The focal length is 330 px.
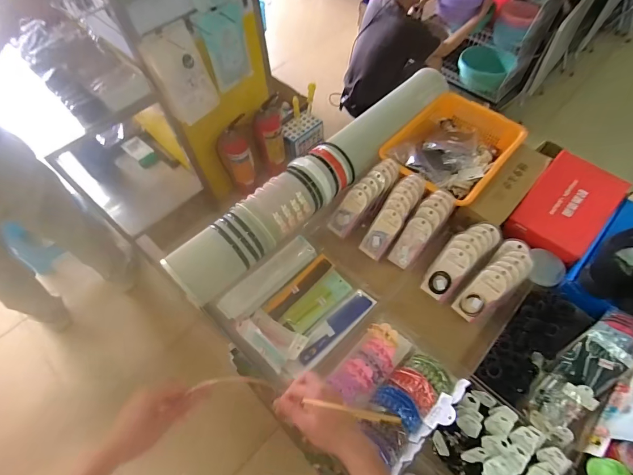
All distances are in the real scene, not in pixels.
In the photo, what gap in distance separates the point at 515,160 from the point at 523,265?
0.354m

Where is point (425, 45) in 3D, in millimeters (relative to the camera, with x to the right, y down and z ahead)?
(626, -1096, 1900)

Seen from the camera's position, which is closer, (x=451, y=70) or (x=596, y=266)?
(x=596, y=266)

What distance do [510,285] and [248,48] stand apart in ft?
4.638

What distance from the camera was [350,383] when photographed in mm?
691

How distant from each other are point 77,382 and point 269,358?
4.620 feet

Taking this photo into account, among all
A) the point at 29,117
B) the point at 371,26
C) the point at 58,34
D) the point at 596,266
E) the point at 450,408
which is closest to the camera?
the point at 450,408

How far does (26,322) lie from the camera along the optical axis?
153.7cm

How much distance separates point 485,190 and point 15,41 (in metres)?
1.842

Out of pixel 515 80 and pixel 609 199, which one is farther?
pixel 515 80

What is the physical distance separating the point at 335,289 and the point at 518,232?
1.597 ft

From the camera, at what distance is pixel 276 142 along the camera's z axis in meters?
1.829

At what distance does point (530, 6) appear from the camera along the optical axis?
1.776 metres

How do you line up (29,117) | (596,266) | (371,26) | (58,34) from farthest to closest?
(371,26) → (58,34) → (29,117) → (596,266)

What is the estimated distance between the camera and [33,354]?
153.9 centimetres

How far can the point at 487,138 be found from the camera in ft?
3.402

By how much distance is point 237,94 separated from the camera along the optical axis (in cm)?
154.5

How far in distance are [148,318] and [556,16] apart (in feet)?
9.299

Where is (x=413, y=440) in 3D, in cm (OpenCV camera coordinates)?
(19.0, 39.8, 64.3)

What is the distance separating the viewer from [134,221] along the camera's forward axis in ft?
6.358

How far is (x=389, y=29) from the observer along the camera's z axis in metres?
1.804

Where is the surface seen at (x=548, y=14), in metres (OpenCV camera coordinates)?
(1.321, -1.263, 1.871)

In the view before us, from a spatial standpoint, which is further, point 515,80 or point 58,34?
point 515,80
